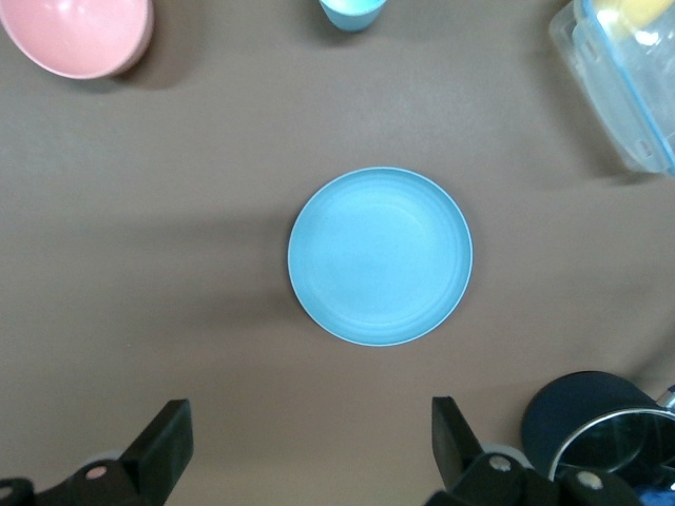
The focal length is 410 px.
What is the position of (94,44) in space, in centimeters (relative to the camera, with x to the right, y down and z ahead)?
(-24.8, -21.2, 40.8)

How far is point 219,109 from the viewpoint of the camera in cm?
42.9

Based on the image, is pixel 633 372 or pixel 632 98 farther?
pixel 633 372

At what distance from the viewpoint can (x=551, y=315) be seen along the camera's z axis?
47.1 cm

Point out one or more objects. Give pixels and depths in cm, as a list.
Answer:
- dark round container (591, 422): 40.6 cm

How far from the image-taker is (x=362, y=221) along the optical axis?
0.448 metres

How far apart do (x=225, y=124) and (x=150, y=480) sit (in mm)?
381

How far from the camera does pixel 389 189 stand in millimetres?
438

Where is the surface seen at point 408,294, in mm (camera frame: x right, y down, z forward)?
(78, 45, 463)

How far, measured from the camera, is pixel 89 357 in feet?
1.619

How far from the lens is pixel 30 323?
0.485 metres

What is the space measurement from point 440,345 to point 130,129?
1.388ft

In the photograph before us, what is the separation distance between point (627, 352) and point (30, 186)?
712 mm

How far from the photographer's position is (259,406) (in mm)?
502

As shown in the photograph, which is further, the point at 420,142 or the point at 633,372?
the point at 633,372

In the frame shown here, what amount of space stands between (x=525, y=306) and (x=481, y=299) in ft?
0.171

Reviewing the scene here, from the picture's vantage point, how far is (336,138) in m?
0.434

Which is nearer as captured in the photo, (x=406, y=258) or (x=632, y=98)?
(x=632, y=98)
